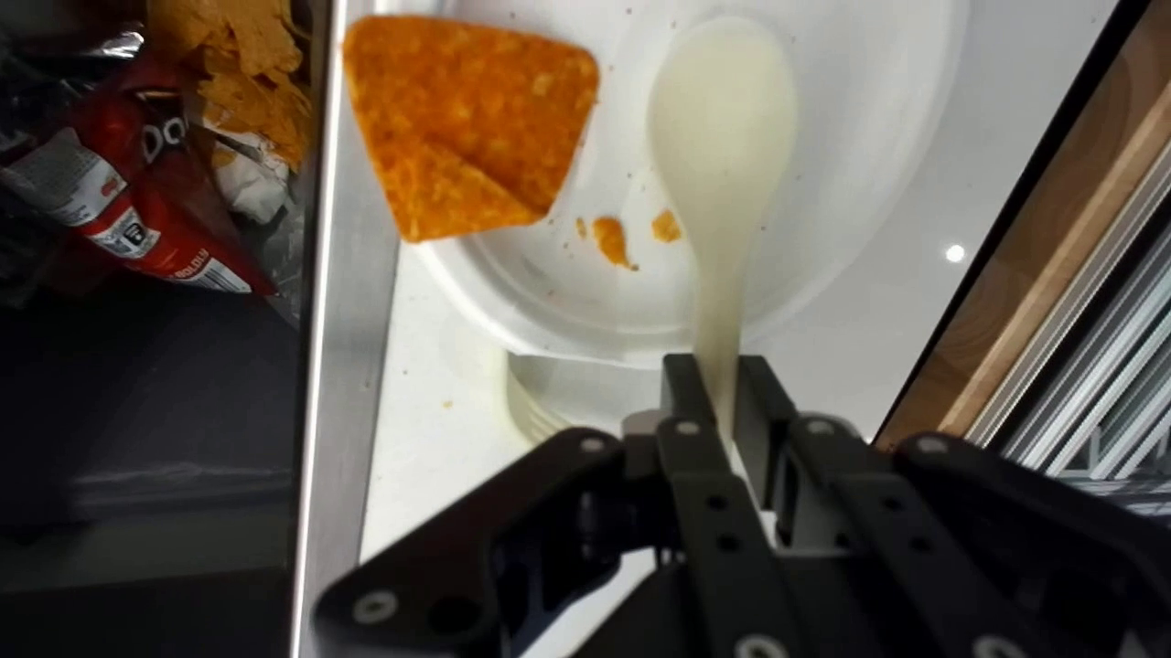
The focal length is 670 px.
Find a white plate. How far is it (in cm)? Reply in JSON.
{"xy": [851, 238], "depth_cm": 21.1}
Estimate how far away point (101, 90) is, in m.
0.336
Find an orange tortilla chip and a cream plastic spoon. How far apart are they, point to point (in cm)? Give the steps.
Orange tortilla chip: at (476, 120), depth ~ 14.2 cm
Cream plastic spoon: at (723, 155), depth ~ 16.8 cm
Gap in the image plane ~ 5.7 cm
Depth gap = 16.8 - 14.2 = 2.6 cm
Total distance = sqrt(gap in the image plane**2 + depth gap**2) = sqrt(5.7**2 + 2.6**2) = 6.3 cm
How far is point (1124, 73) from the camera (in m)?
0.312
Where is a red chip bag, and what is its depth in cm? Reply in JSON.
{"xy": [175, 184], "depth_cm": 39.0}
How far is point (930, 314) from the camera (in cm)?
25.1
